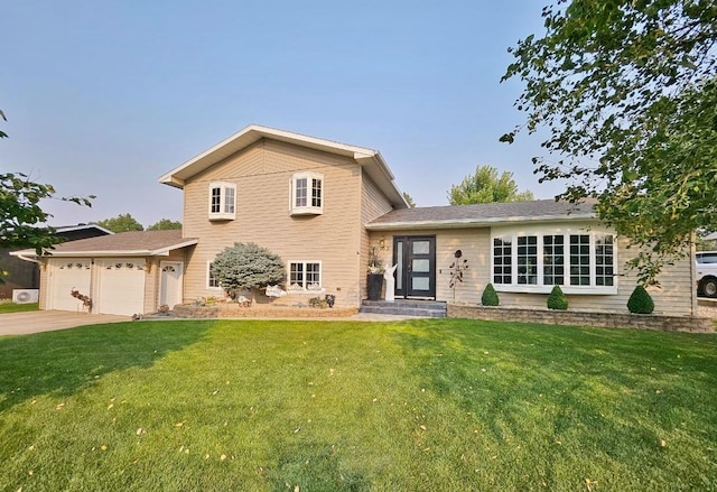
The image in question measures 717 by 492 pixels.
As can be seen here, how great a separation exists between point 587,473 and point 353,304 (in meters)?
8.24

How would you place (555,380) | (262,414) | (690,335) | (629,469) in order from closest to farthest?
(629,469) → (262,414) → (555,380) → (690,335)

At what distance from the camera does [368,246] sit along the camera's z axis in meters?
11.5

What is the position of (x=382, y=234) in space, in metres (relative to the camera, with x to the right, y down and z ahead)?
(0.83, -0.38, 11.66)

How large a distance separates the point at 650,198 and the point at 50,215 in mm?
4630

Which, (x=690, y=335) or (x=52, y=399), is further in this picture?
(x=690, y=335)

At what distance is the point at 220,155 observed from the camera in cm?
1223

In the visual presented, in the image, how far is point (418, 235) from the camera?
11289 mm

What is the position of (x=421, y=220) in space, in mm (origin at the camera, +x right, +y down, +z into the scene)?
(2029, -826, 10875)

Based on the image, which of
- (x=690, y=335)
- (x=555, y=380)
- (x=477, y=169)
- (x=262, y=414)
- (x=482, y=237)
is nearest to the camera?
(x=262, y=414)

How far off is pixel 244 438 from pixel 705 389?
15.9 ft

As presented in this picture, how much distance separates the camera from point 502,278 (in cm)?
1014

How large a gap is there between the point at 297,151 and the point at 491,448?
34.3 ft

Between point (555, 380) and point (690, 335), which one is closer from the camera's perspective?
point (555, 380)

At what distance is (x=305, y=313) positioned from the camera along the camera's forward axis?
9672mm

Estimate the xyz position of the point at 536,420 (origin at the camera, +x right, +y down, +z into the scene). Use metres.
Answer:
(1.64, 1.62, 3.14)

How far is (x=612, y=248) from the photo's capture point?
9031mm

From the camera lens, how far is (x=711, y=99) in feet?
9.41

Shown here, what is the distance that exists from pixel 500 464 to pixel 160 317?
1106 cm

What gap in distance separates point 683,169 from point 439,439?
287cm

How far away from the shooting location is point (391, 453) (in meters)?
2.70

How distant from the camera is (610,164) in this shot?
4.61m

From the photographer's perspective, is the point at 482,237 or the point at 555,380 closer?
the point at 555,380
